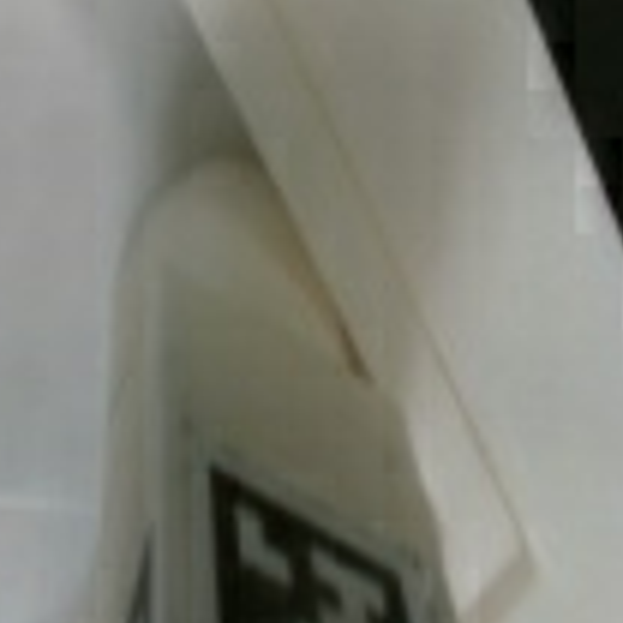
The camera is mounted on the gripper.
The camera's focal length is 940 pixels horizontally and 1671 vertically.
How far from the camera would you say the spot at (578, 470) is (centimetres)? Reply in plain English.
The camera is 11.8 centimeters from the spot at (578, 470).
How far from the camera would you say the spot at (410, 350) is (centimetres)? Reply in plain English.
The camera is 11.1 centimeters from the spot at (410, 350).
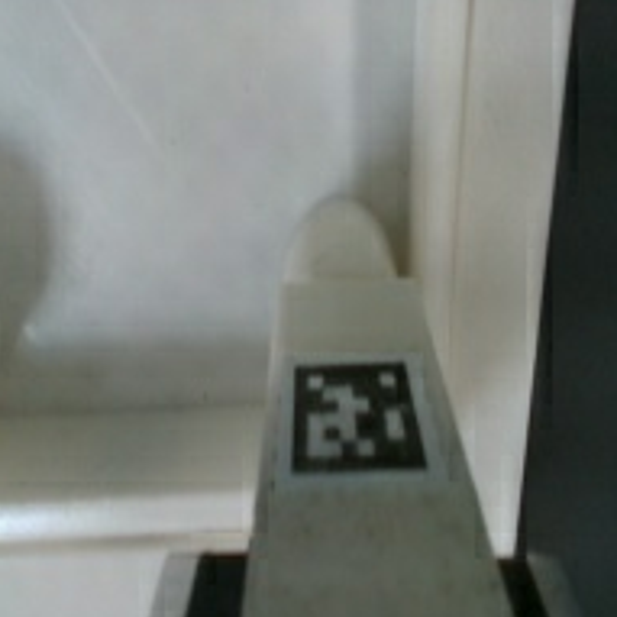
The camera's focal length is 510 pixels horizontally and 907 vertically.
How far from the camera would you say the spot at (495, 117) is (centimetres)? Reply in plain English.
The camera is 10.7 centimeters from the spot at (495, 117).
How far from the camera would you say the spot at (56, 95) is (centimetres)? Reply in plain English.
The camera is 13.3 centimeters from the spot at (56, 95).
